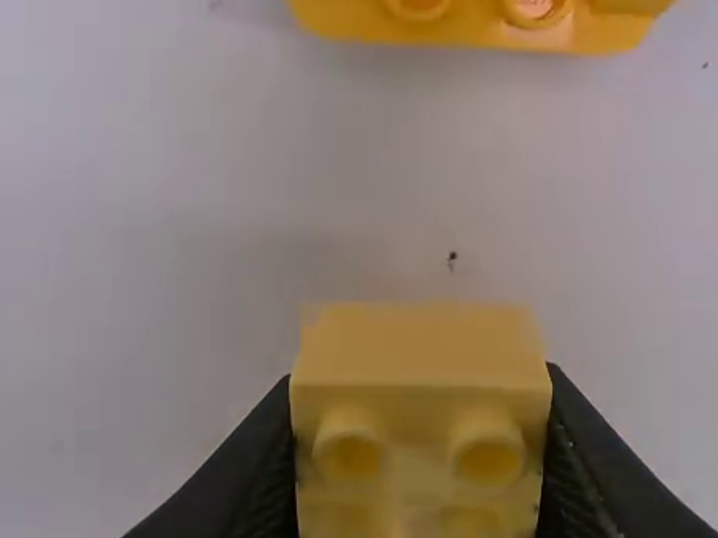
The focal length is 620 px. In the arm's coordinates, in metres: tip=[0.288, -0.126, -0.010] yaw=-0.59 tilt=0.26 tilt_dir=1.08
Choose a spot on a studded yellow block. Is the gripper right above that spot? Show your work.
Studded yellow block: pixel (418, 434)
Going straight down, the gripper lands at: (419, 404)
Offset right in the picture ≈ 0.001 m
Offset up in the picture ≈ 0.006 m (as if seen from straight overhead; perspective puts the point's pixel below the landing spot)
Picture right, in the arm's axes = (cos(yaw), sin(yaw)) = (cos(-0.59), sin(-0.59)) = (0.831, -0.556)
Picture up, in the arm's axes = (-sin(yaw), cos(yaw)) = (0.556, 0.831)
Move = offset right · picture right + offset up · picture up = 0.001 · (0.831, -0.556) + 0.006 · (0.556, 0.831) = (0.004, 0.004) m
Target = tip + move = (0.288, -0.126) + (0.004, 0.004) = (0.292, -0.122) m
Length of the move = √(0.004² + 0.004²) = 0.006 m
Lined up (within 0.02 m)? 0.006 < 0.02, so yes
